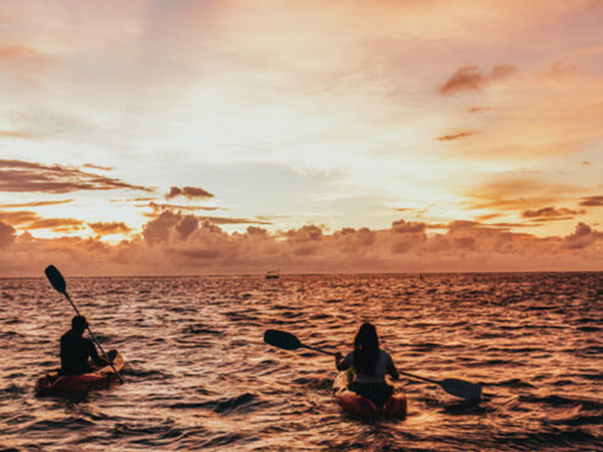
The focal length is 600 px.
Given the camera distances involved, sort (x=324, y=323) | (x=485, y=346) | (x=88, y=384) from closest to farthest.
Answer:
(x=88, y=384)
(x=485, y=346)
(x=324, y=323)

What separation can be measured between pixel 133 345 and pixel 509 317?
1112 inches

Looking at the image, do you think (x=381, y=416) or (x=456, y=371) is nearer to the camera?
(x=381, y=416)

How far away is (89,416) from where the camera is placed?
13.9 meters

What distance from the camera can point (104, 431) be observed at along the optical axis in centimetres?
1256

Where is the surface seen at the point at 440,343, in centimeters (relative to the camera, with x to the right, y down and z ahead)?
(634, 550, 2831)

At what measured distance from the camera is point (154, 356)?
24562mm

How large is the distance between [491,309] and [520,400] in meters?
40.2

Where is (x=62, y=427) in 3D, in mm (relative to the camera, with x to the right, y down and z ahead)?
(-5292, 4491, 12814)

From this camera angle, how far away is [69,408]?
14.7 metres

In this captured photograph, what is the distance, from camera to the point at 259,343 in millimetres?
29763

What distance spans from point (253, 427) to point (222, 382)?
594 centimetres

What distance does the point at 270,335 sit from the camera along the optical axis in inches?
690

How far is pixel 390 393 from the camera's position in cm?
1367

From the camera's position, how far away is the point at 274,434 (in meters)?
12.3

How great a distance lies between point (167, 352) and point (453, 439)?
16536 millimetres

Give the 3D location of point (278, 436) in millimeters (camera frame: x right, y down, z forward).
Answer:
(-510, 4279, 12069)

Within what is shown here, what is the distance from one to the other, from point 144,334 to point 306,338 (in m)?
10.8

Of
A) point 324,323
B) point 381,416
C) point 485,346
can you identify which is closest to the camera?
point 381,416

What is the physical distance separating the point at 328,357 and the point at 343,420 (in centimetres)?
1035

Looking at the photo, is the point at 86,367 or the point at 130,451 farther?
the point at 86,367

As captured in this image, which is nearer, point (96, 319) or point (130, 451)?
point (130, 451)

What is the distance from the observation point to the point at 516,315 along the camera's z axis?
46063 mm
